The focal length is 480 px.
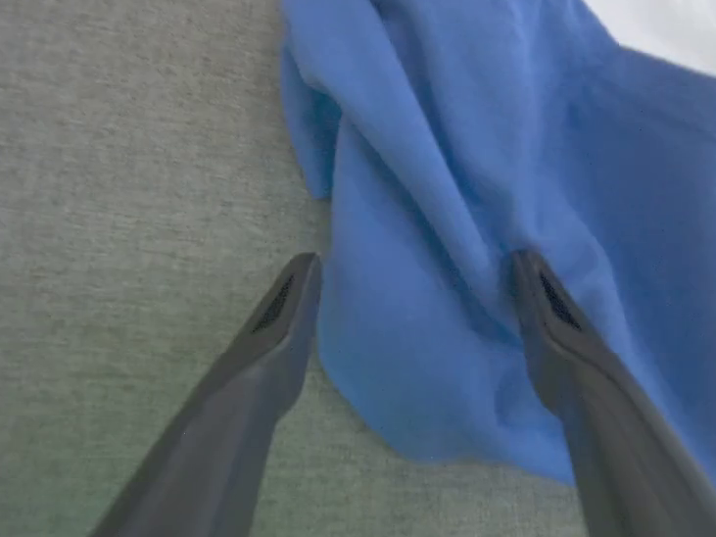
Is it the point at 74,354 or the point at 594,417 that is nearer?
the point at 594,417

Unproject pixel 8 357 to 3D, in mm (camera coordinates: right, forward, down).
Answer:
(-73, 106, 18)

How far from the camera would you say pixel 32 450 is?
4.07 inches

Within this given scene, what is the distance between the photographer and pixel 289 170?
0.446 feet

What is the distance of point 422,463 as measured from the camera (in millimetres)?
125

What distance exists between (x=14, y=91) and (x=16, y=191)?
26 mm

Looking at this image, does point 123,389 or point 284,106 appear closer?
point 123,389

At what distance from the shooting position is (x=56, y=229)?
0.114 metres

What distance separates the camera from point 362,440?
12.6 cm

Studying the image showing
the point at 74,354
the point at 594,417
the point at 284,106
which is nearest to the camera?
the point at 594,417

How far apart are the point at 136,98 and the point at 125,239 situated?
0.038 meters

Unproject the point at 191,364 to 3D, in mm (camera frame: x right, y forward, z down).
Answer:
(-38, 117, 22)

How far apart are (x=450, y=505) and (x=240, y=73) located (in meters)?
0.133

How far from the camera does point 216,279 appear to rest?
0.123 metres

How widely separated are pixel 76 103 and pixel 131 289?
5.0 cm

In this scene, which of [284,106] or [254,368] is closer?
[254,368]

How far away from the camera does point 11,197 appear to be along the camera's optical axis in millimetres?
113

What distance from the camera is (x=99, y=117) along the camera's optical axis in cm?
12.3

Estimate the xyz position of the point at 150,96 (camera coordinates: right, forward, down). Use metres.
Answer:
(-0.055, 0.129, -0.046)

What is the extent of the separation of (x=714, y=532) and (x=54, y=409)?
11.7cm

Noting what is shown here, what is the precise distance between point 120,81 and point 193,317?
0.065 m

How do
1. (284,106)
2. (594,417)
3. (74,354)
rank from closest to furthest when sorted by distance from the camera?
(594,417), (74,354), (284,106)

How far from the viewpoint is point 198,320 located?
0.120 meters
